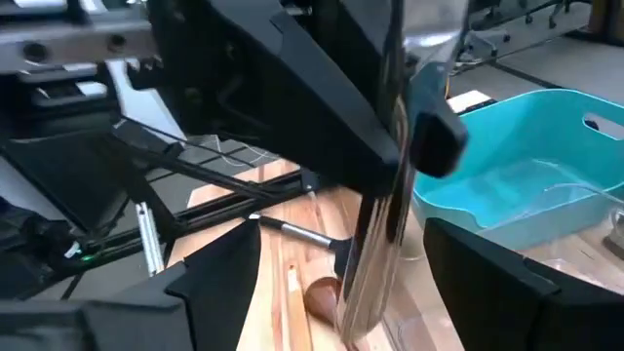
How much distance separates the camera from the spot at [197, 110]? -> 10.5 centimeters
Relative to the spot at [70, 290], how far back does the spot at [499, 63] sit? -> 73.3 centimeters
If you stretched a string from the spot at [70, 128] straight to the spot at [70, 290], how long would it be? -> 268.3 centimeters
